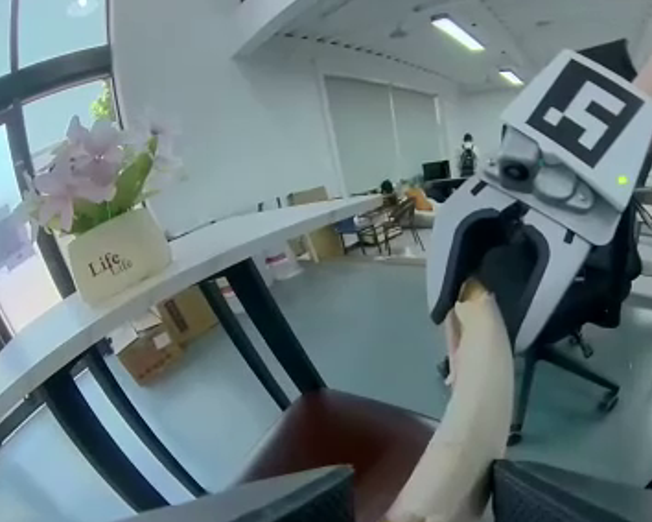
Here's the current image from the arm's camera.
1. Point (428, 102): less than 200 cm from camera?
nope
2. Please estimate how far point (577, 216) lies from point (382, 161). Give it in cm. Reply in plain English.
A string stretched from point (577, 216) to point (382, 161) would measure 480.6 cm.
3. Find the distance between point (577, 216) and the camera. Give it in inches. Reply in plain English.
The camera sees point (577, 216) at a depth of 5.2 in.
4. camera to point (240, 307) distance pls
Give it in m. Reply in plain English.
Point (240, 307) appears at a camera distance of 2.319 m.
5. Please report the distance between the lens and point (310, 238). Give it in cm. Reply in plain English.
The distance between the lens and point (310, 238) is 315.9 cm.
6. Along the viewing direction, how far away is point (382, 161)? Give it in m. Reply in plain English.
In this image, the depth of point (382, 161) is roughly 4.601 m.
